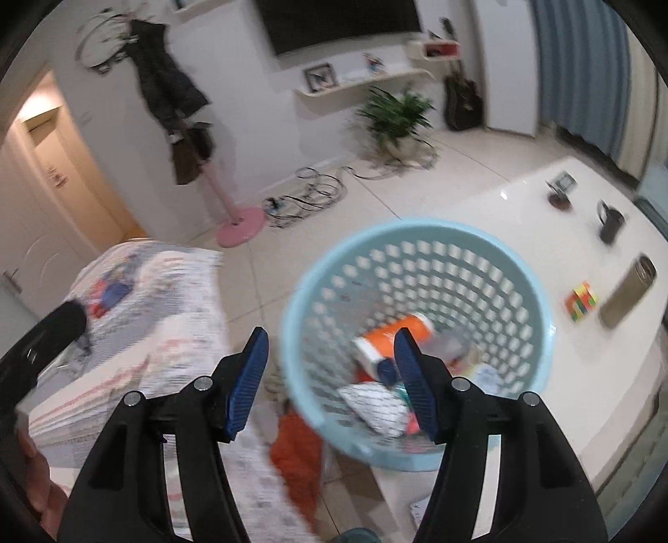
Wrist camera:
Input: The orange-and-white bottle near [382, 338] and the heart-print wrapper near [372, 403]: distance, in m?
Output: 0.108 m
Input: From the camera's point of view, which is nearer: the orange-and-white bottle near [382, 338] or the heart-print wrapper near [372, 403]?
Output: the heart-print wrapper
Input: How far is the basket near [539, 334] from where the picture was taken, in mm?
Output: 177 mm
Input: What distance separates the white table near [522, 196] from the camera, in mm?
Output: 613 mm
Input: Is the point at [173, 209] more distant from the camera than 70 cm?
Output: yes
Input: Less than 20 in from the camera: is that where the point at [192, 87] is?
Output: no
